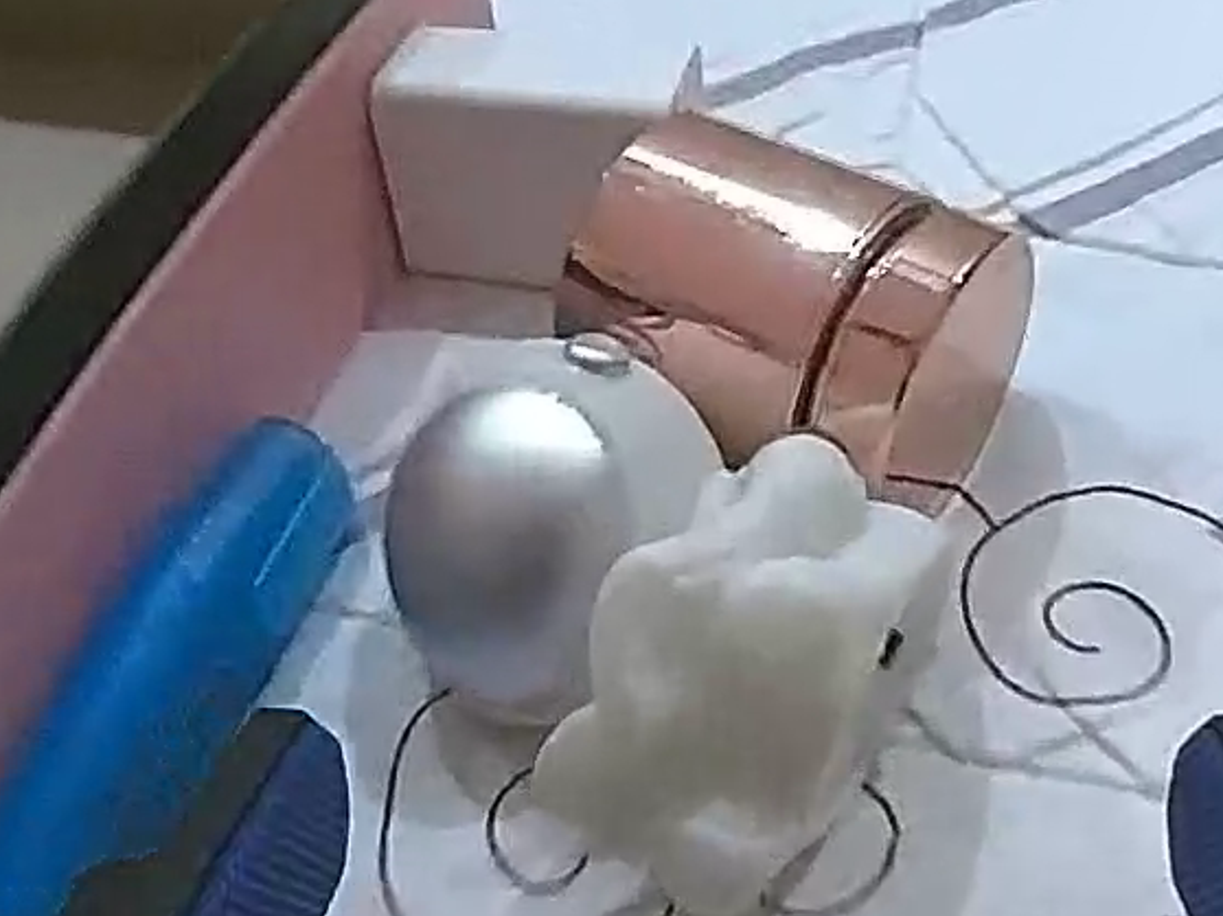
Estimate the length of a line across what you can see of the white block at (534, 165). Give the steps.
Physical size: about 4.0 cm
Endpoints: (534, 33), (534, 288)
Size in the image = 288 - 33 = 255 px
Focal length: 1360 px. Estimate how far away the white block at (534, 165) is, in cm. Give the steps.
Depth = focal length * physical size / size in the image = 1360 * 4.0 / 255 = 21.3 cm
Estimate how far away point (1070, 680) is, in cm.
16.3
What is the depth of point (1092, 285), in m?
0.208
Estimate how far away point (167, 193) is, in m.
0.160
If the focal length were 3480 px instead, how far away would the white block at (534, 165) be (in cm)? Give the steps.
Depth = focal length * physical size / size in the image = 3480 * 4.0 / 255 = 54.6 cm
